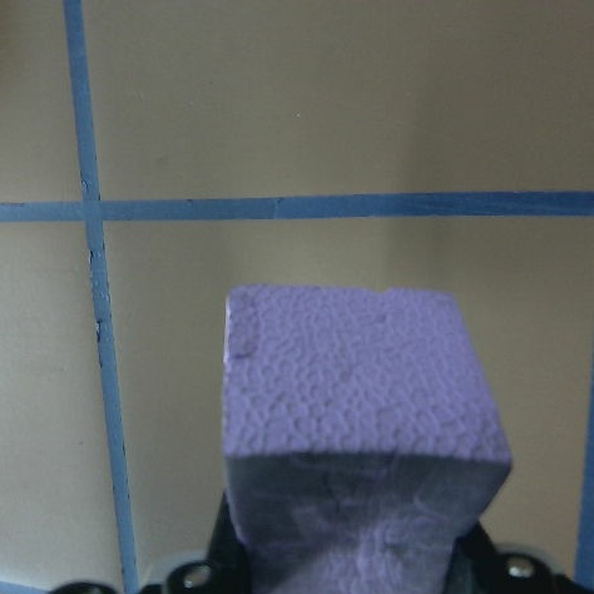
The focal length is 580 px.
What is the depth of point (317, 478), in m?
0.11
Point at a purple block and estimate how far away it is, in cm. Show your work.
Position in the image: (366, 451)
Opposite edges: (223, 443), (506, 443)
Apparent size = 506 - 223 = 283 px
Real size ≈ 5.5 cm
Distance from the camera = focal length × real size / apparent size = 580 × 5.5 / 283 = 11.3 cm
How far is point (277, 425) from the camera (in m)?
0.11
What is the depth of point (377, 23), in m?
0.24
